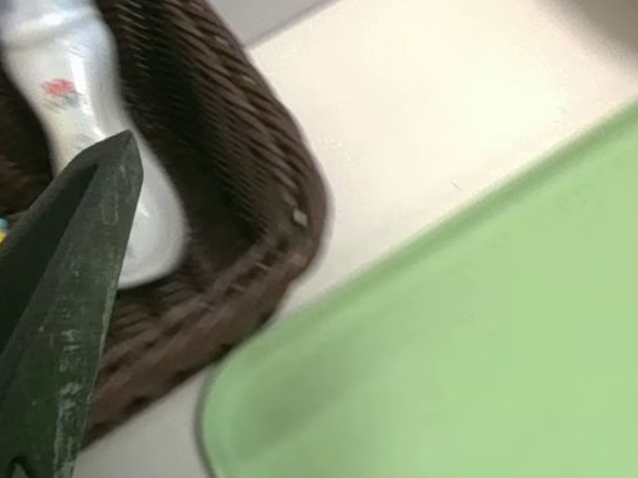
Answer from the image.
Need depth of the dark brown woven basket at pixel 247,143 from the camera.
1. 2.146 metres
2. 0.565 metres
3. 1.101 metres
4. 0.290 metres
4
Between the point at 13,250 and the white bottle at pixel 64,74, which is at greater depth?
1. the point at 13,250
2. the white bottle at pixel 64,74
2
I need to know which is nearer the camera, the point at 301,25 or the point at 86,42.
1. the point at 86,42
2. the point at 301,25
1
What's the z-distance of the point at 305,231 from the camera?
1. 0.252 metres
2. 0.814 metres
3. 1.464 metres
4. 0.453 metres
1
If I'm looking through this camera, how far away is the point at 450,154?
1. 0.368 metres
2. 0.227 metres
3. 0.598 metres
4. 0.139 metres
1
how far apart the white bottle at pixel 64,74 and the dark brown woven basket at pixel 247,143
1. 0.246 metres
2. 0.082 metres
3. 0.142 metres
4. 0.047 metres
2
